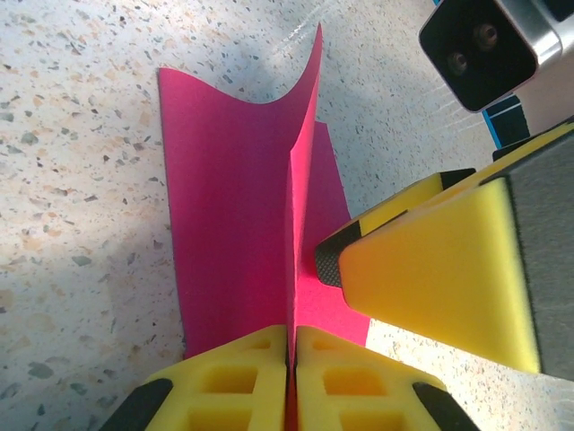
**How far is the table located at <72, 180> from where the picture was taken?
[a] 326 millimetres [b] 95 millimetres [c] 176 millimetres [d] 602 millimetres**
[b] 95 millimetres

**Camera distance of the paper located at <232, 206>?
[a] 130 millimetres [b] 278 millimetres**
[a] 130 millimetres

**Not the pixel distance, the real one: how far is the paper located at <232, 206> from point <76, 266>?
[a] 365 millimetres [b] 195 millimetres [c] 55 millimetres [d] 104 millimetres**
[c] 55 millimetres

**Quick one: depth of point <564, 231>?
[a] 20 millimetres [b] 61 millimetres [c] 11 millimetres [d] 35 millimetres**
[b] 61 millimetres

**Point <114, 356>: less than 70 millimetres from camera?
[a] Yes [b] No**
[b] No

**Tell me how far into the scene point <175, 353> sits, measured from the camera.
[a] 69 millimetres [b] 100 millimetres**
[b] 100 millimetres

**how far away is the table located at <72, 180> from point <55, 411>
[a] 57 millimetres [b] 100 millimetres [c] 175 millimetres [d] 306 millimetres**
[a] 57 millimetres

